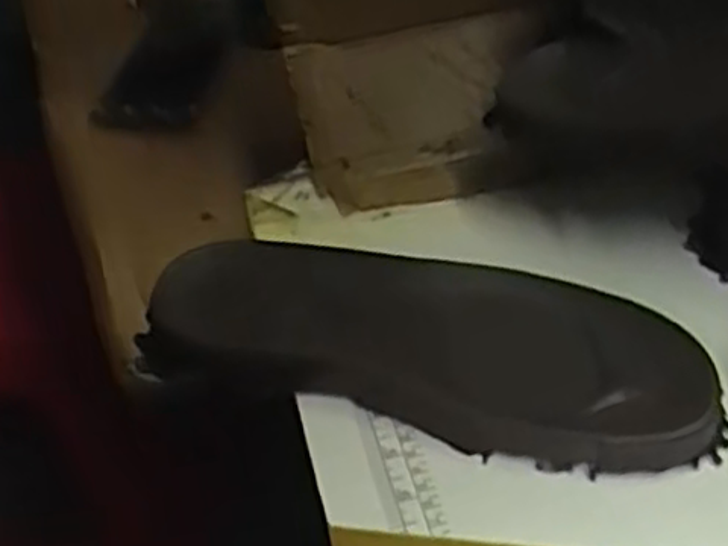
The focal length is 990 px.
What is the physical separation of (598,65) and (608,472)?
0.265 metres

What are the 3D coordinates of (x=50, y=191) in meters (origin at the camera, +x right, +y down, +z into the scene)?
(-0.454, -0.116, 1.495)

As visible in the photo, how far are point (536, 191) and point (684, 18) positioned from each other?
13.3cm

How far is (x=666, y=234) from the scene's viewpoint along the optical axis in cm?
56.5

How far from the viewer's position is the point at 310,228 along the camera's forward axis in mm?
604

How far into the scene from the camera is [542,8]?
0.624 meters

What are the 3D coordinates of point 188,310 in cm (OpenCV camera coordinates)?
(-8.9, 1.9, 51.3)

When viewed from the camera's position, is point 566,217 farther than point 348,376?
Yes

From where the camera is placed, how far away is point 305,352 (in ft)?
1.606

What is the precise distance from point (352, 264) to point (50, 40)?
750mm

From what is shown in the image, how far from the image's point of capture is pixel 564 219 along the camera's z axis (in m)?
0.602

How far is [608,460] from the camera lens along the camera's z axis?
0.446 m

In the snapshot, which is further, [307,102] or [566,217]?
[307,102]

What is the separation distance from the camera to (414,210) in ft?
2.014

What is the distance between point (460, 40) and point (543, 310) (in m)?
0.231

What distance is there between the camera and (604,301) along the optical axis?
1.680 feet

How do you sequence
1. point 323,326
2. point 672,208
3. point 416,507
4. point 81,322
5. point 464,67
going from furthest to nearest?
point 81,322, point 464,67, point 672,208, point 323,326, point 416,507

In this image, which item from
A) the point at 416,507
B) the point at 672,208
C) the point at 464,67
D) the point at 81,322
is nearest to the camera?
the point at 416,507

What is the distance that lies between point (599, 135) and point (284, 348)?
0.251m

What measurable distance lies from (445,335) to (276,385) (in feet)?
0.304

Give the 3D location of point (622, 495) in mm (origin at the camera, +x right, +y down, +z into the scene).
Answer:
(122, 105, 454)

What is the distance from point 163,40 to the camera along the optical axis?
991 mm

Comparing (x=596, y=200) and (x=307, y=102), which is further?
(x=307, y=102)
